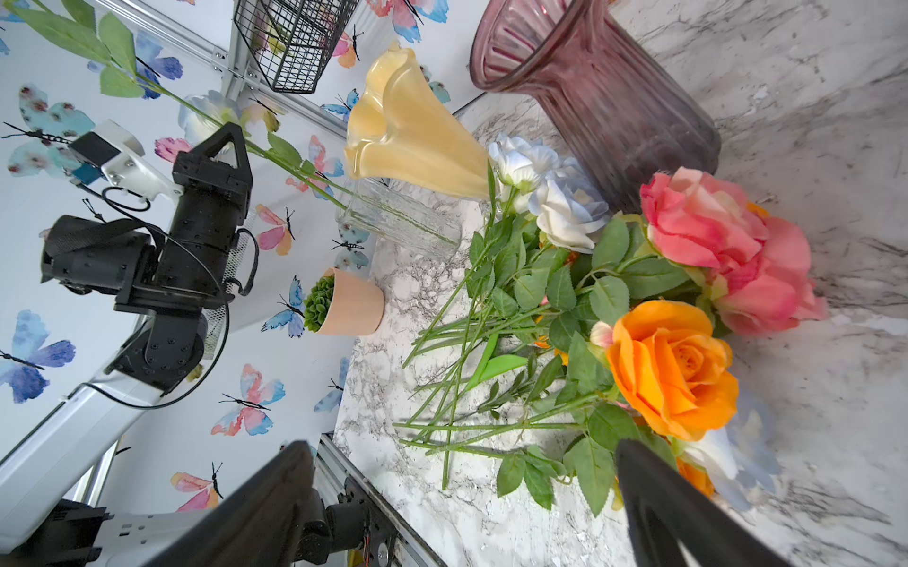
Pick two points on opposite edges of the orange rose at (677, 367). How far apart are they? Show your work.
Actual size ≈ 6.4 cm
Edges: (629, 403), (716, 339)
Size in the image = √((716 - 629)² + (403 - 339)²) = 108 px
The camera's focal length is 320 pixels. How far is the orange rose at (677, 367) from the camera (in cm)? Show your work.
Distance from the camera = focal length · actual size / size in the image = 320 · 6.4 / 108 = 19.0 cm
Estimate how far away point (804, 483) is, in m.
0.201
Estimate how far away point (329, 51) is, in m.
0.464
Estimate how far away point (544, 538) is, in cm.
31.9
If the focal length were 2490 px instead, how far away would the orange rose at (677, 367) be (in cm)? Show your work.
Distance from the camera = focal length · actual size / size in the image = 2490 · 6.4 / 108 = 147.6 cm
